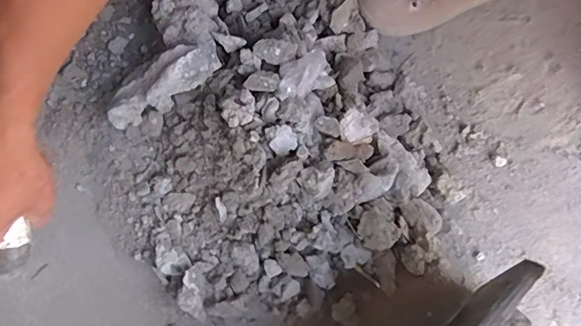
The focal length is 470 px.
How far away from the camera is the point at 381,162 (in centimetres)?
49.8

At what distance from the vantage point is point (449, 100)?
0.59m

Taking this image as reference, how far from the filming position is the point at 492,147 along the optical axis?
0.58m

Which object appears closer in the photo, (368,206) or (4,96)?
(4,96)

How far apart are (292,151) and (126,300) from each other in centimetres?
23.4

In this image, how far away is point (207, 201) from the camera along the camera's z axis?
484mm

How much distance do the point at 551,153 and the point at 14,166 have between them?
0.57 m

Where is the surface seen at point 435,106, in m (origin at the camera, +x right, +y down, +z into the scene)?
(0.171, -0.069, 0.589)

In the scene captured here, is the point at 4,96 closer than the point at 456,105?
Yes

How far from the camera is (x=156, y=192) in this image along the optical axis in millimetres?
488

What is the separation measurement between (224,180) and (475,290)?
0.948 feet

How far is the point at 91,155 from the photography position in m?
0.51

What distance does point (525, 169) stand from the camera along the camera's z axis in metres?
0.58

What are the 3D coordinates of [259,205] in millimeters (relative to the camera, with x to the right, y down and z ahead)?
(-33, 42, 474)

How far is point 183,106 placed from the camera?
49.7 cm

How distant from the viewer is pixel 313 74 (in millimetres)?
480

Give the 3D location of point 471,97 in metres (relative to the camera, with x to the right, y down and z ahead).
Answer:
(0.216, -0.081, 0.599)

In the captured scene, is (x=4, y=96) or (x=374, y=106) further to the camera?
(x=374, y=106)

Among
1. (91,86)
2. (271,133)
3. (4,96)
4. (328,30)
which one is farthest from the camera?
(328,30)

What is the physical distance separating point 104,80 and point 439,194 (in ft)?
1.31

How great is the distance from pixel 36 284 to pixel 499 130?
21.73 inches

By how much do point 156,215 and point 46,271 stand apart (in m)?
0.13

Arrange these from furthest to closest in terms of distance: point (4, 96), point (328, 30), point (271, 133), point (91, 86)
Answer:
point (328, 30)
point (91, 86)
point (271, 133)
point (4, 96)
